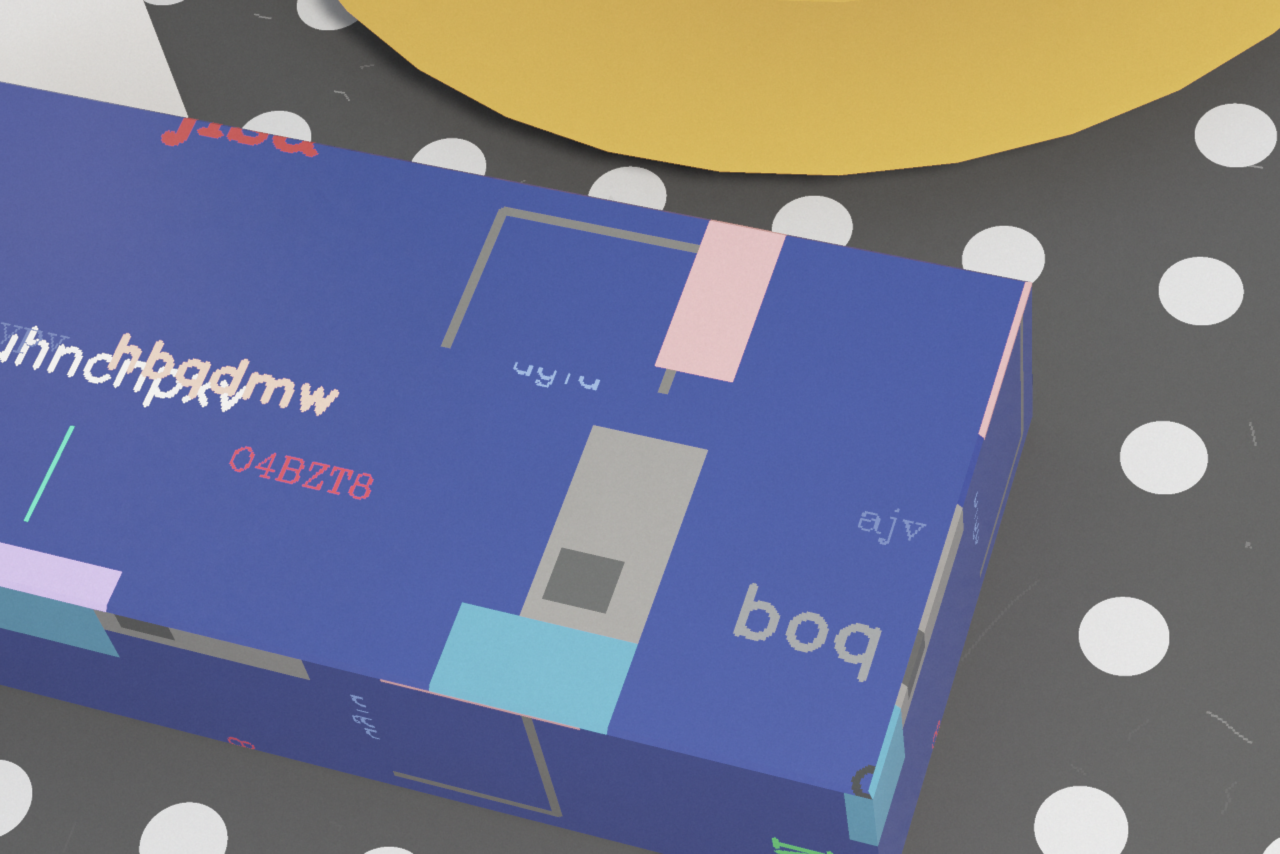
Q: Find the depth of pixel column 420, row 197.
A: The camera is 0.458m from pixel column 420, row 197.
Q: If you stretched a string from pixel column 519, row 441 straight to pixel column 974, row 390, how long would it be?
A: Straight line: 0.067m.
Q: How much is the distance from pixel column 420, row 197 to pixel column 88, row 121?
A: Best guess: 0.059m.
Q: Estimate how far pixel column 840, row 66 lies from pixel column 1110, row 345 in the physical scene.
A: Roughly 0.068m in a straight line.
